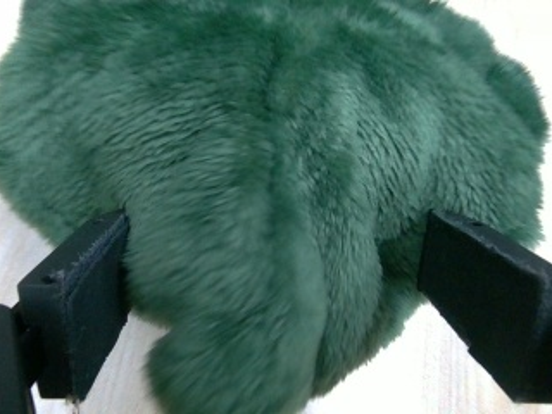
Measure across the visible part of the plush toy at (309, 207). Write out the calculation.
Real size ≈ 12.2 cm
Edge pixels: (12, 207), (539, 207)
Size in pixels = 539 - 12 = 527 px
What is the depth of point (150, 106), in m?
0.077
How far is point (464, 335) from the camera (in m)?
0.077
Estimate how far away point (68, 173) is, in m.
0.084
